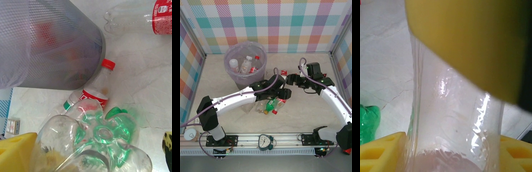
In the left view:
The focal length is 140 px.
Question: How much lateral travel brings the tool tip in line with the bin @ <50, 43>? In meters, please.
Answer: Left: 0.090 meters

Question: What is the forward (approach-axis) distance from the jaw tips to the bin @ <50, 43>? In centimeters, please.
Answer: Roughly 19.7 centimeters

